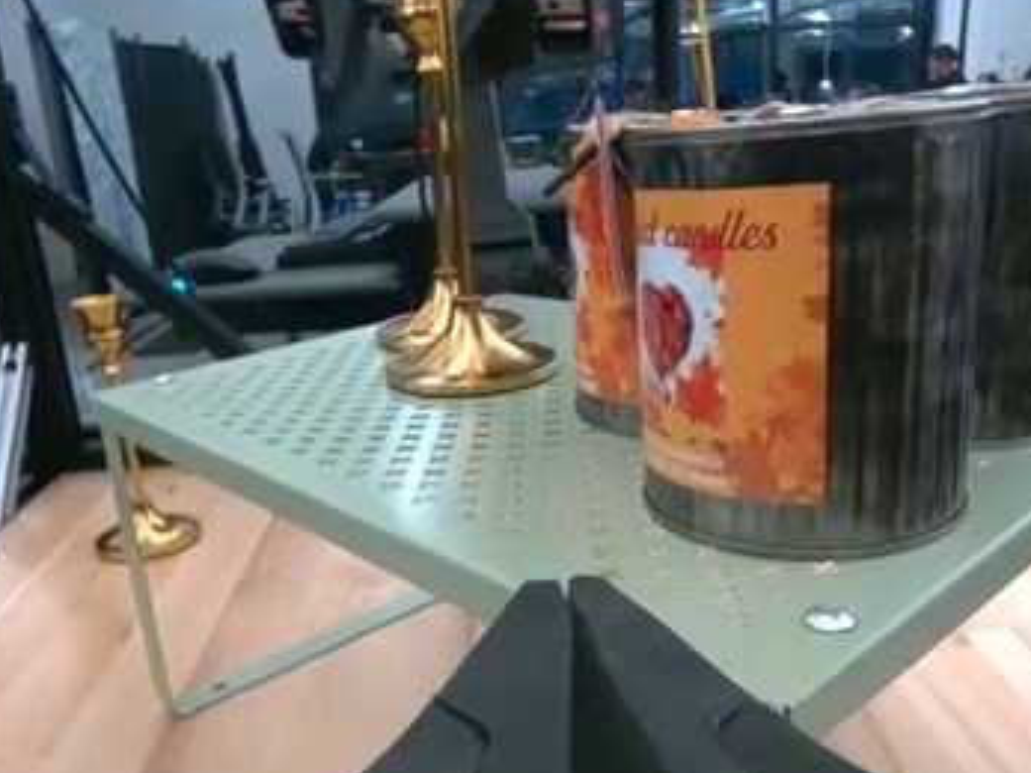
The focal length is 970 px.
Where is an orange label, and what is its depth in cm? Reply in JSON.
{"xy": [735, 242], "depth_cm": 17.0}
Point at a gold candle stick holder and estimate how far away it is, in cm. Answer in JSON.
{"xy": [167, 527], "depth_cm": 63.4}
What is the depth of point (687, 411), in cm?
18.9
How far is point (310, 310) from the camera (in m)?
1.212
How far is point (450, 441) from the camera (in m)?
0.290
